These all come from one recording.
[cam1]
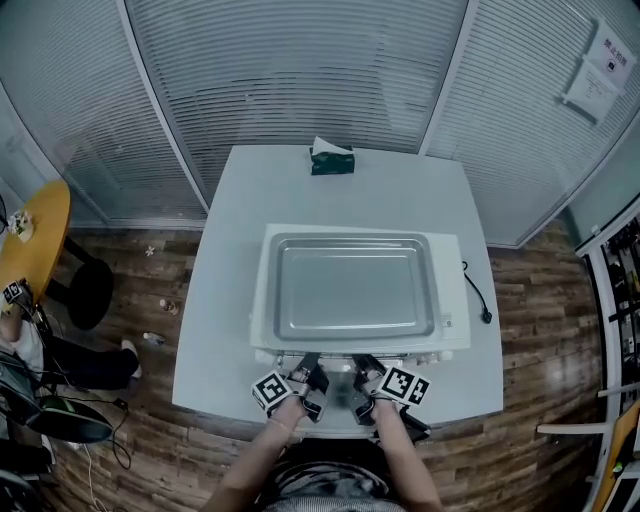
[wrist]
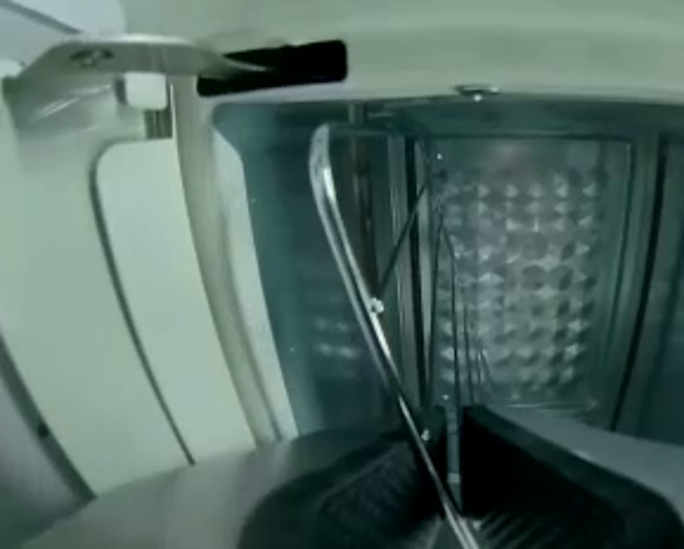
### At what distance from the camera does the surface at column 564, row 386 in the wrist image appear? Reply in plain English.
Roughly 318 mm.

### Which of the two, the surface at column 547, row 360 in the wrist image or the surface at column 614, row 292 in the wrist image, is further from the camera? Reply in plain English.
The surface at column 547, row 360 in the wrist image, by depth.

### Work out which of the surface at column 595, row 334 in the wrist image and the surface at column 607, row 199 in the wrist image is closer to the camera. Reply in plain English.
The surface at column 607, row 199 in the wrist image, I think.

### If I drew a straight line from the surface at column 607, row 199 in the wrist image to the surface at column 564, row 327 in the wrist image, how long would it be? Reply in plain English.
I get 129 mm.

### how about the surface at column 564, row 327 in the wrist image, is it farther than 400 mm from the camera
No

